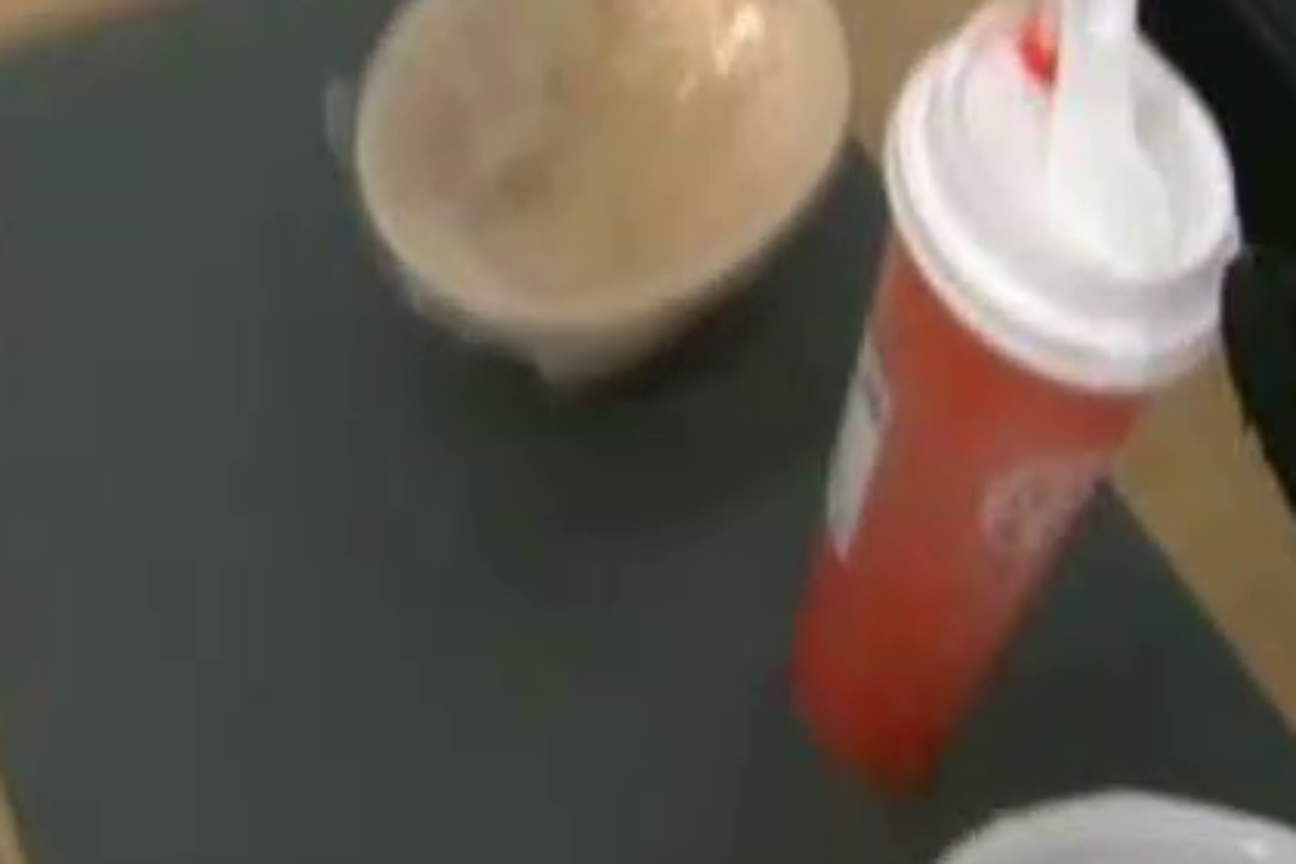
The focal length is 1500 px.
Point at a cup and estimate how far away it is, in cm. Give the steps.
Pixel: (1053, 186)
Endpoints: (868, 330), (1165, 384)
Span in pixels = √((1165 - 868)² + (384 - 330)²) = 302 px
Real span ≈ 7.5 cm
Depth = focal length × real span / span in pixels = 1500 × 7.5 / 302 = 37.3 cm
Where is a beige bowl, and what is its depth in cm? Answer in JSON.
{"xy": [612, 94], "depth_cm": 60.8}
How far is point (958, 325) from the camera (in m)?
0.370
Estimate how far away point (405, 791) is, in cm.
46.8
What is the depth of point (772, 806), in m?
0.480
